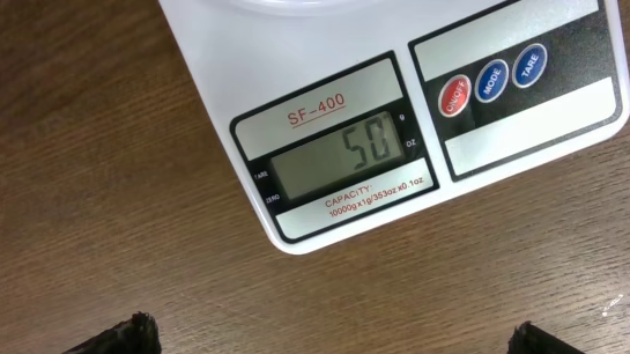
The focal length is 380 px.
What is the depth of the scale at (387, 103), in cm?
14.9
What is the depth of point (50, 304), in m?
0.187
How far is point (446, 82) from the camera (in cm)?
14.1
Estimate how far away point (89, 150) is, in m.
0.172
